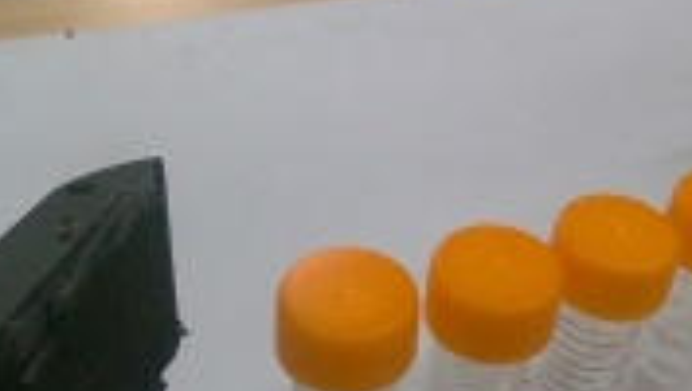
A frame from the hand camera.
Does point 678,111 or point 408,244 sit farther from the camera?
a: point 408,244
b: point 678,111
b
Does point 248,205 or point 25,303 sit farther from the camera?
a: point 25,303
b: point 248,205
b
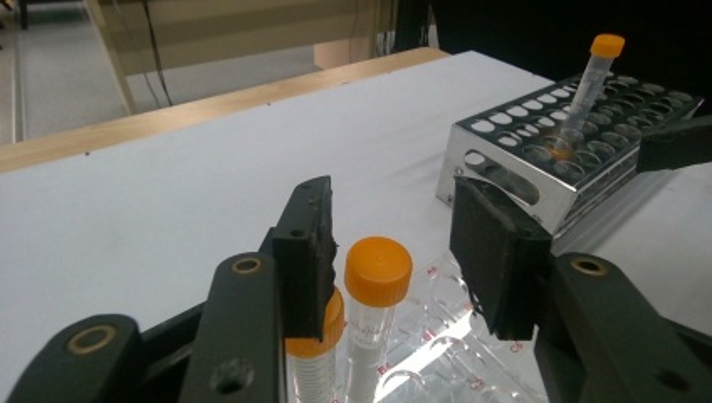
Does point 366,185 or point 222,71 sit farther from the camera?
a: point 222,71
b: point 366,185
a
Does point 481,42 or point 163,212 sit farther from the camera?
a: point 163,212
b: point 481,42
b
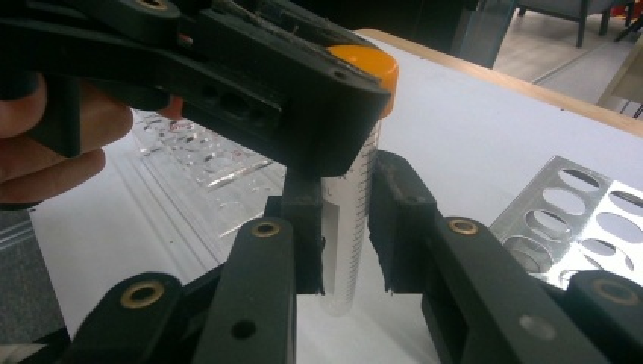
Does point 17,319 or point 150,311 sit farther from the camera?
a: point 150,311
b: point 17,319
b
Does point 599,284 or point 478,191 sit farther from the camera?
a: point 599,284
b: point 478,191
b
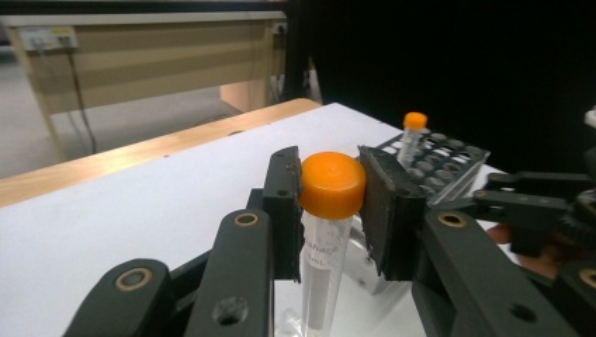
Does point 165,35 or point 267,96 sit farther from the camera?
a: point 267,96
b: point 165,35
a
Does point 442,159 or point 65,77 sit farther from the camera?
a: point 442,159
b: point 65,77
b
